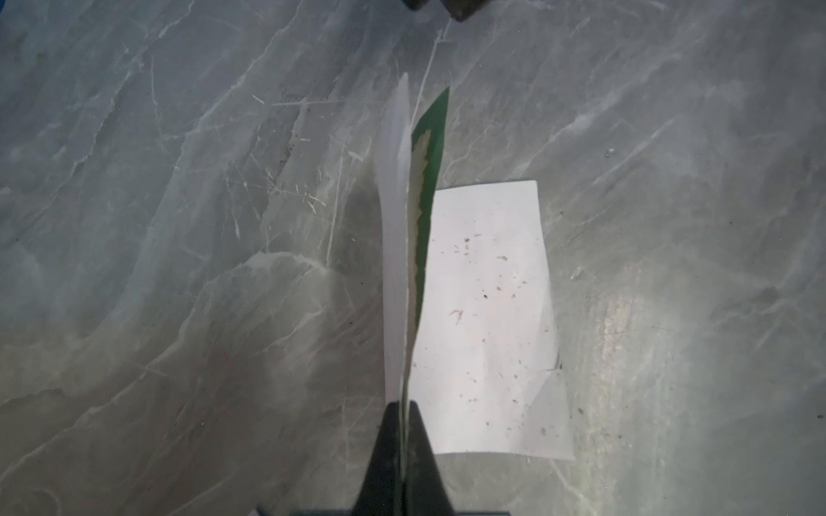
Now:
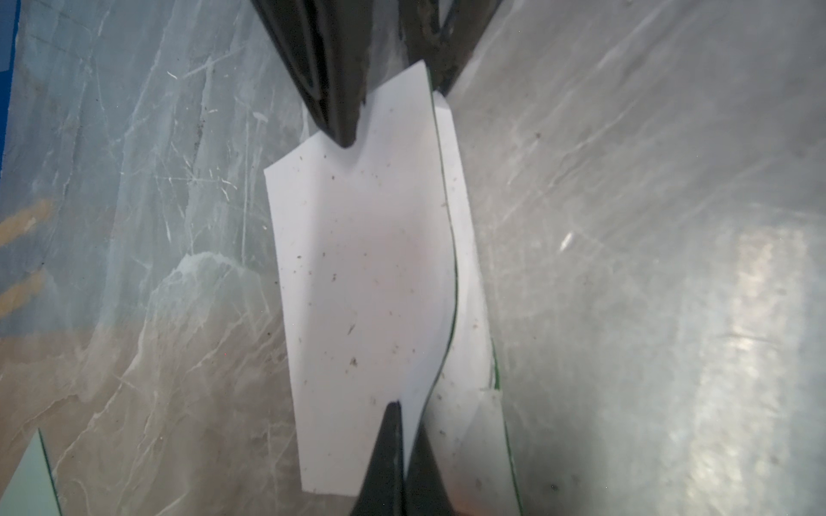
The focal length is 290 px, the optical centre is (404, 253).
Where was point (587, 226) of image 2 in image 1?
[587, 266]
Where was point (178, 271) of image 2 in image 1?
[247, 265]
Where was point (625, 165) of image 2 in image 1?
[606, 237]
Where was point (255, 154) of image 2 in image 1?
[347, 182]
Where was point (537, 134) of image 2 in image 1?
[561, 212]
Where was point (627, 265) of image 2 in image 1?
[607, 289]
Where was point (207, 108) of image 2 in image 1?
[298, 136]
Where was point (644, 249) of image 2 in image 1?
[615, 281]
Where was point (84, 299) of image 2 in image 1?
[91, 284]
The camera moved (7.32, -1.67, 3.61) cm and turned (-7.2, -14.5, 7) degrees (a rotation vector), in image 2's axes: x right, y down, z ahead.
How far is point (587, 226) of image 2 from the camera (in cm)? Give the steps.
Same point in image 1: (587, 266)
Lens distortion: small
Without the rotation = (587, 266) rotated by (7.2, 14.5, -7) degrees = (712, 195)
Shift in x = 712 - 587 = 125 px
Pixels from centre = 712 - 404 = 308 px
Depth = (focal length * move right - pixels from centre * move ahead) / shift = (290 * 7.32 - 308 * 3.61) / 125 = (2122.8 - 1111.88) / 125 = 1010.92 / 125 = 8.1 cm
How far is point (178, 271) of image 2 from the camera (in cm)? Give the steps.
Same point in image 1: (247, 265)
Lens distortion: small
Without the rotation = (247, 265) rotated by (7.2, 14.5, -7) degrees = (332, 242)
Shift in x = 332 - 178 = 154 px
Pixels from centre = 332 - 404 = -72 px
Depth = (focal length * move right - pixels from centre * move ahead) / shift = (290 * 7.32 - (-72) * 3.61) / 154 = (2122.8 - (-259.92)) / 154 = 2382.72 / 154 = 15.5 cm
